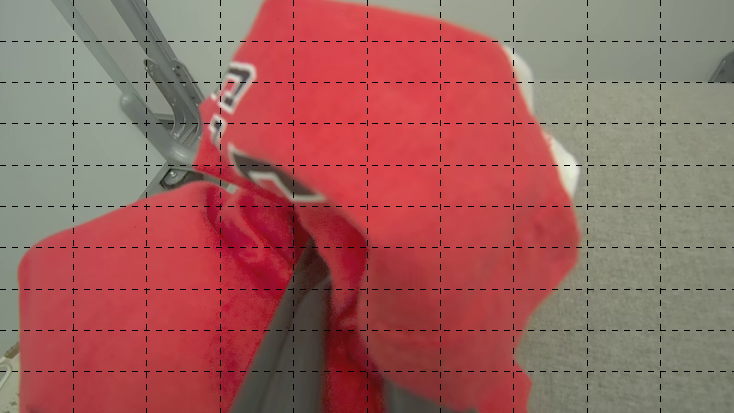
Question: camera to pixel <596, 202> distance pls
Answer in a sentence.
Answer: In this image, the depth of pixel <596, 202> is roughly 14.6 cm.

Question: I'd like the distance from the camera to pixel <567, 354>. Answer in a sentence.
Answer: From the viewpoint of this photo, pixel <567, 354> is 12.1 cm away.

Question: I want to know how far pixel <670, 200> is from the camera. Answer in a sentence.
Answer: From the look of it, pixel <670, 200> is 14.2 cm from the camera.

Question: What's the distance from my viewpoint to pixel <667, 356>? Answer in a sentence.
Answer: Looking through the camera, pixel <667, 356> is about 11.7 cm away.

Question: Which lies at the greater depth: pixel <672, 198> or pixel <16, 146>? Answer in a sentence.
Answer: In terms of distance to the camera, between pixel <672, 198> and pixel <16, 146> the larger belongs to pixel <16, 146>.

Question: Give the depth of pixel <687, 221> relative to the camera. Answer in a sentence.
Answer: The camera's distance to pixel <687, 221> comes out to 13.7 cm.

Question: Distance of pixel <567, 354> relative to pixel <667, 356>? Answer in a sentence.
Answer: The straight-line distance between pixel <667, 356> and pixel <567, 354> is 3.1 cm.

